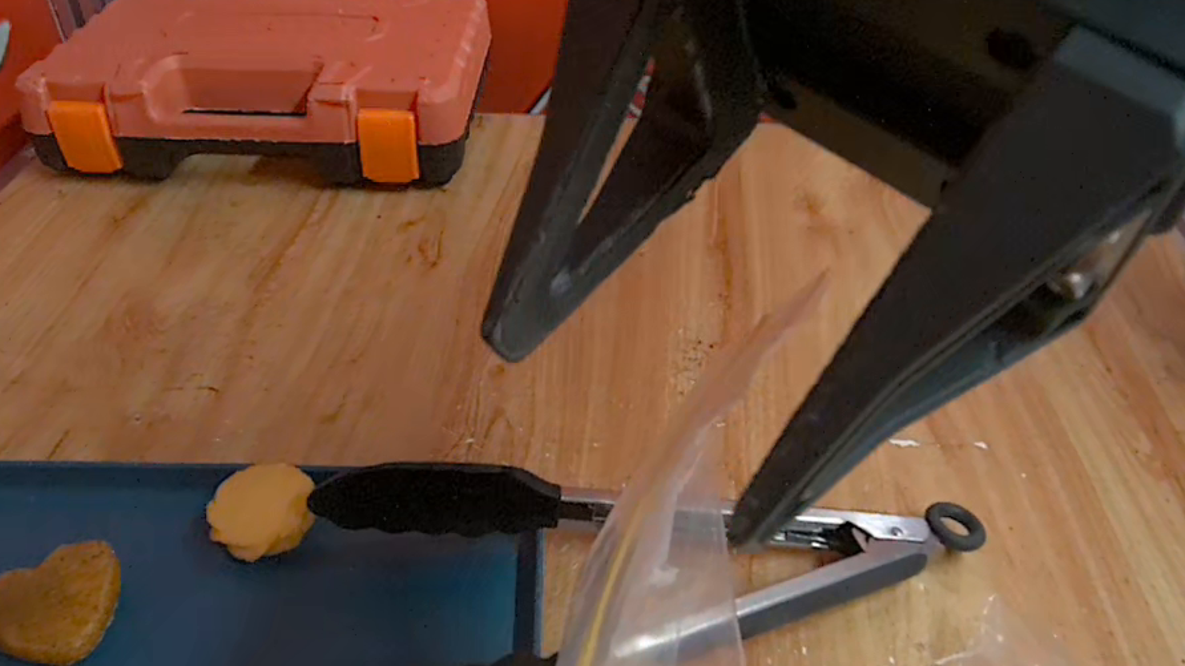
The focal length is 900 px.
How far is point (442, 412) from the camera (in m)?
0.417
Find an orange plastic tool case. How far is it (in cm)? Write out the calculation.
Location: (212, 68)
Endpoints: (19, 77), (479, 87)
Size in pixels = sqrt((479 - 19)^2 + (87 - 77)^2) = 460 px
Real size ≈ 27.9 cm
Distance from the camera = focal length * real size / size in pixels = 900 * 27.9 / 460 = 54.6 cm
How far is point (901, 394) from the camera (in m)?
0.140
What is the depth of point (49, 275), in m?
0.500
